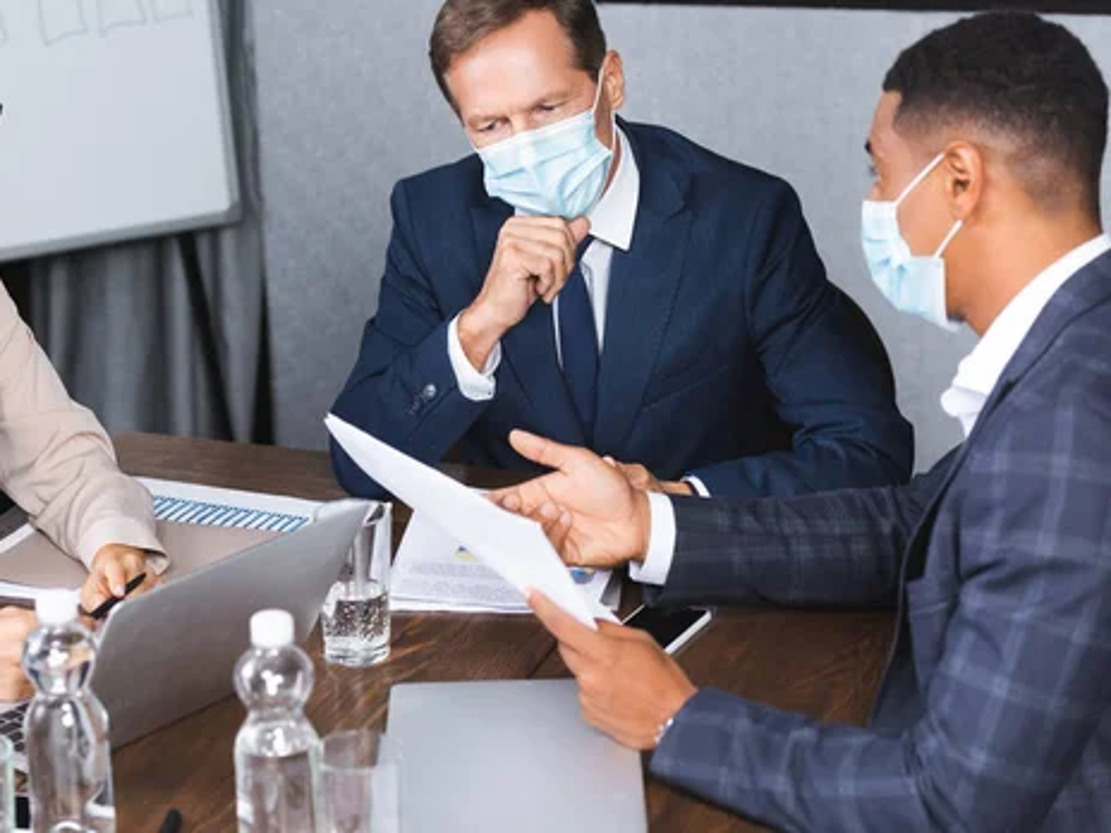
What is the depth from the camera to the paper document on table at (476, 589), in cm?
175.6
